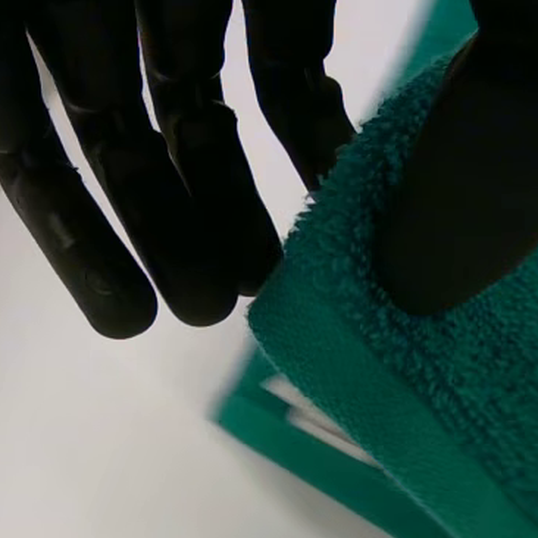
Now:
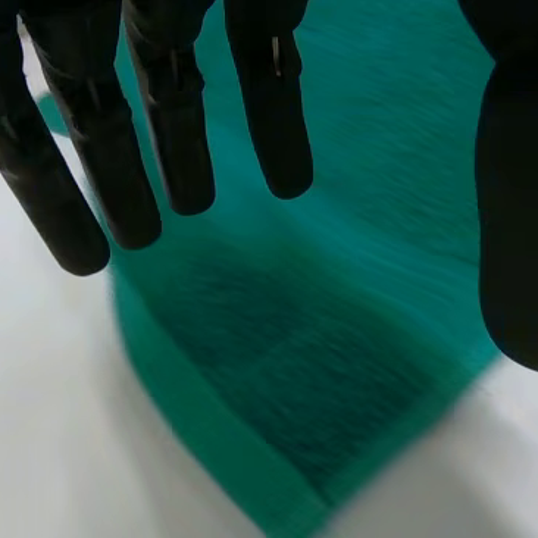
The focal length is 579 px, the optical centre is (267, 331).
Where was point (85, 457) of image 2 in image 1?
out of view
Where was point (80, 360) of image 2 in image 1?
[153, 516]
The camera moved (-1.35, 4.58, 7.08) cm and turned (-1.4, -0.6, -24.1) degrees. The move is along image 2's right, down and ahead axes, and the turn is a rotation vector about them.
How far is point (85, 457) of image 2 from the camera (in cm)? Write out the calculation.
In image 1: out of view, so can't triangulate
Depth by eye ≈ 20.4 cm
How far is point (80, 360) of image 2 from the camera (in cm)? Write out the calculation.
In image 1: (153, 516)
Lens distortion: small
Corrected for the turn = (153, 516) rotated by (1.4, 0.6, 24.1) degrees = (98, 440)
Shift in y = 440 − 360 = 80 px
Pixels from centre = 440 − 331 = 109 px
Depth = (focal length × move down − pixels from centre × move ahead) / shift = (579 × 4.58 − 109 × 7.08) / 80 = (2651.82 − 771.72) / 80 = 1880.1 / 80 = 23.5 cm
